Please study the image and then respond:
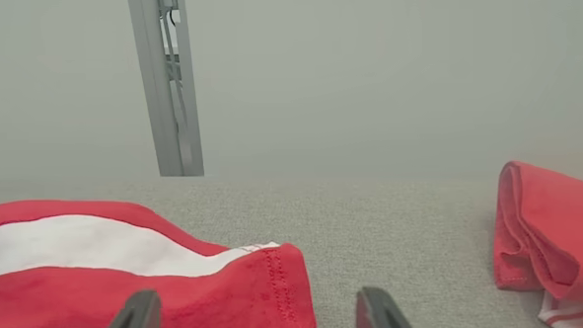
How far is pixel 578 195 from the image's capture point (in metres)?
0.321

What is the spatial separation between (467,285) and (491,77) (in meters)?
0.474

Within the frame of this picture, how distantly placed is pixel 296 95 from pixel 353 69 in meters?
0.085

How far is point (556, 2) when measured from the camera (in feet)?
2.157

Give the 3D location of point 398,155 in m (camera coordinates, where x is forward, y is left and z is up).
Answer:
(0.740, -0.154, 0.010)

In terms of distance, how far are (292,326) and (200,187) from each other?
25.0cm

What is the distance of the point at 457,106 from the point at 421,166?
0.094m

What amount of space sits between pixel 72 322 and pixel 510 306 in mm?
225

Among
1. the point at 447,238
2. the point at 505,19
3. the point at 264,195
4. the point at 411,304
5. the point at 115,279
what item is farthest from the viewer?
the point at 505,19

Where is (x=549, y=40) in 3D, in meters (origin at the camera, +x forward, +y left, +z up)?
(0.671, -0.323, 0.151)

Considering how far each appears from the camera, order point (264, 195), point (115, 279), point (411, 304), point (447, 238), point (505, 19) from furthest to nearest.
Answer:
point (505, 19)
point (264, 195)
point (447, 238)
point (411, 304)
point (115, 279)

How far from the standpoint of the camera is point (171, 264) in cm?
22.8

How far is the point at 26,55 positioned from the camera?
2.378 ft

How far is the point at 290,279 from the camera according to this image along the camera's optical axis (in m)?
0.227

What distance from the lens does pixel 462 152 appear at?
729 mm

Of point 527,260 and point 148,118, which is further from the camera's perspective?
point 148,118

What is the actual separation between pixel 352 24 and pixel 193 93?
0.794ft

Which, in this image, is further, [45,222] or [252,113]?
[252,113]

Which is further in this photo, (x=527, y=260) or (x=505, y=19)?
(x=505, y=19)

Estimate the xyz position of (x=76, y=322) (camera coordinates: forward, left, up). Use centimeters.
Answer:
(17.1, 8.2, -5.9)

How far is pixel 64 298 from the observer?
178 mm

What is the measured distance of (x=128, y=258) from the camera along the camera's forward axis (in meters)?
0.220

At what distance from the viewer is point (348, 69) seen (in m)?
0.709
